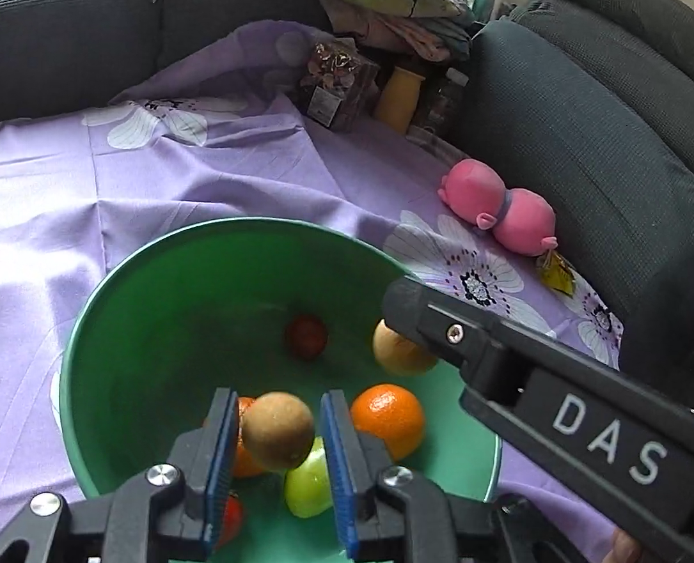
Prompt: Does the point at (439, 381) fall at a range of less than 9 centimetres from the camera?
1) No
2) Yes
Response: 1) No

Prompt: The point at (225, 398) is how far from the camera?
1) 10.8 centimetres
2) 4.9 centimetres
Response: 1) 10.8 centimetres

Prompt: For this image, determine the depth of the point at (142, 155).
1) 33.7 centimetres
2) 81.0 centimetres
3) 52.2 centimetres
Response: 1) 33.7 centimetres

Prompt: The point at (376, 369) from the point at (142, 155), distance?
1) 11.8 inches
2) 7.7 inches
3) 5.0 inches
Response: 1) 11.8 inches

